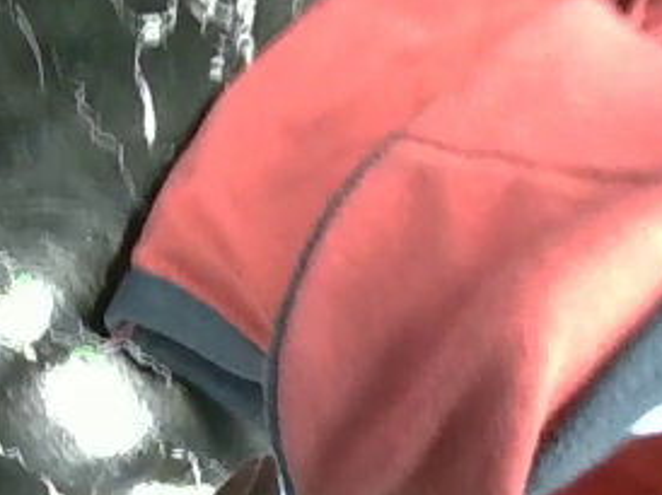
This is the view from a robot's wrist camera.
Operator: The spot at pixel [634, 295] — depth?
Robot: 111 millimetres
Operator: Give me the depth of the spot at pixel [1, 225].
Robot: 309 millimetres
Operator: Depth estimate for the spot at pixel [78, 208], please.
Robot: 320 millimetres
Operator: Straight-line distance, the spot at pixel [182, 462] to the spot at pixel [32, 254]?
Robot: 84 millimetres
